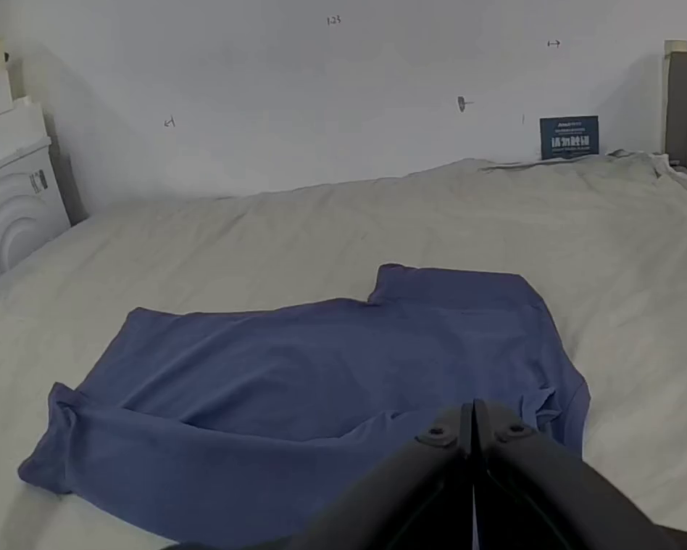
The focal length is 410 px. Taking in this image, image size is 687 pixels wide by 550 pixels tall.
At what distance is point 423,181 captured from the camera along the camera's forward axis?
1031 millimetres

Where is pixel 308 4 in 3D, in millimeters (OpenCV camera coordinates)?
(-151, -752, 1026)

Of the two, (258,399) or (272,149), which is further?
(272,149)

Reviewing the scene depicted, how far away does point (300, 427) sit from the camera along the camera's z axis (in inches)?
16.61

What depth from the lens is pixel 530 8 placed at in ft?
2.828

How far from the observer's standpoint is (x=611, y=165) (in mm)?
838

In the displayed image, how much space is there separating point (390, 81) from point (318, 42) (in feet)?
0.802

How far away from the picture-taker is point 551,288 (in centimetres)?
49.3

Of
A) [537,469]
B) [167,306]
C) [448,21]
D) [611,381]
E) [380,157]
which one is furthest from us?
[380,157]

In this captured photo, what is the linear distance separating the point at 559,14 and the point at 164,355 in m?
1.184

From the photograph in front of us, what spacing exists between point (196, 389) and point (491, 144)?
3.234 feet

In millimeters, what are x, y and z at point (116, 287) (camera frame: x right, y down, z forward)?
(-494, 38, 827)

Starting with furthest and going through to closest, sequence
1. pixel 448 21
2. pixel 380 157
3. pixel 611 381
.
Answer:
1. pixel 380 157
2. pixel 448 21
3. pixel 611 381

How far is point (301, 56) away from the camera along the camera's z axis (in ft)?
3.637

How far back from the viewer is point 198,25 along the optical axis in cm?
114.1

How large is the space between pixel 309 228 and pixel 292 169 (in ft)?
1.561

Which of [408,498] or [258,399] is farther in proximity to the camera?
[258,399]

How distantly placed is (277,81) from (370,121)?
31.5cm

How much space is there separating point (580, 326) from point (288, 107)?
3.481ft

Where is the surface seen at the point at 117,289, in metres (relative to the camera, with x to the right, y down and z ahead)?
(-0.486, 0.041, 0.819)

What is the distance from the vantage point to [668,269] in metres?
0.434

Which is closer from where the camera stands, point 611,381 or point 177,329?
point 611,381

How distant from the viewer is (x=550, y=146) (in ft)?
3.395
